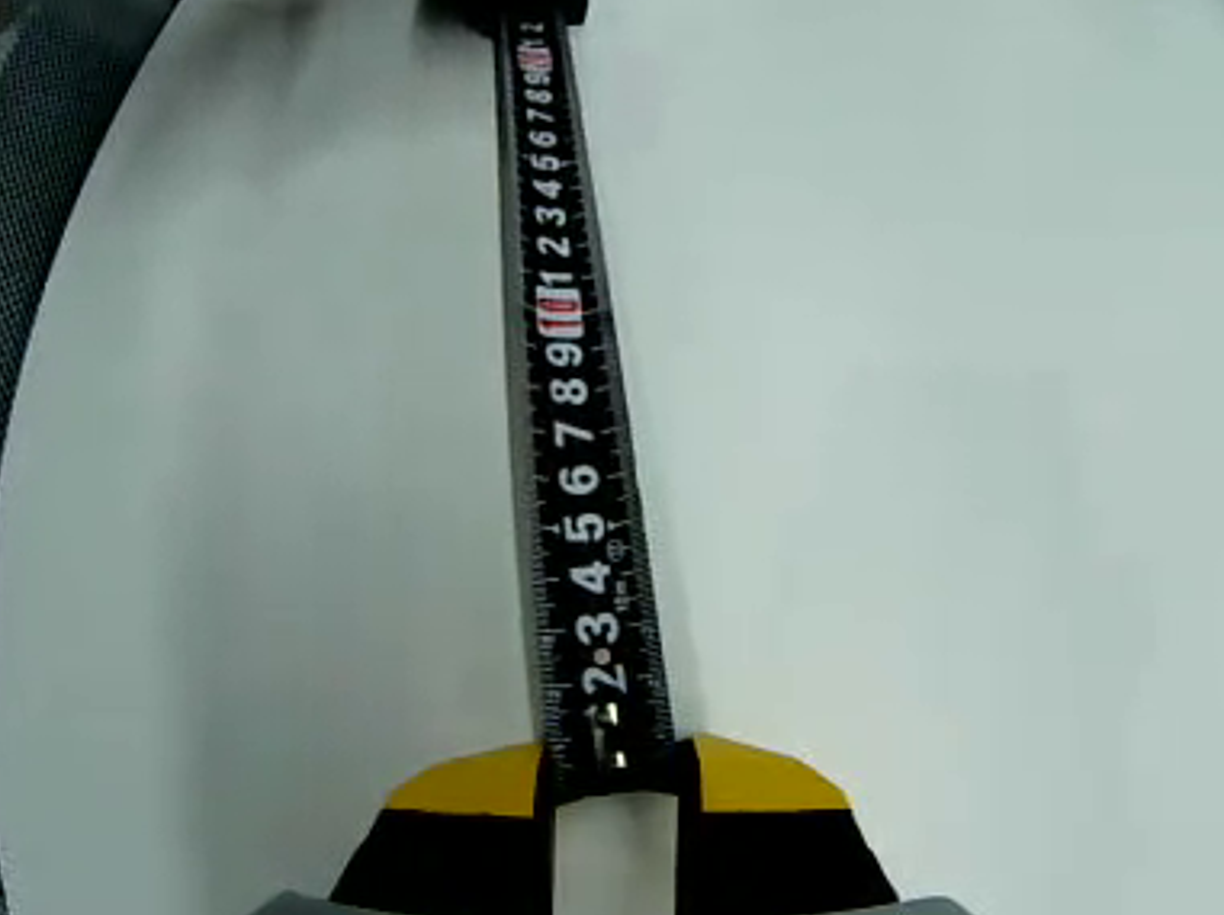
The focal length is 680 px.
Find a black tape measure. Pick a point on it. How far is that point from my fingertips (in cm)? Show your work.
Where the fingertips would meet: at (637, 715), depth ≈ 12.5 cm
Black tape measure: at (605, 720), depth ≈ 10.8 cm
Forward = object depth − fingertip depth = 10.8 − 12.5 = -1.7 cm
Right of the fingertips ≈ -0.6 cm
Down from the fingertips ≈ -0.8 cm
Straight-line distance = √(forward² + right² + down²) = √((-1.7)² + (-0.6)² + (-0.8)²) = 2.0 cm
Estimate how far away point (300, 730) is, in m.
0.127
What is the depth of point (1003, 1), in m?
0.203
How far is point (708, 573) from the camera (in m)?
0.136
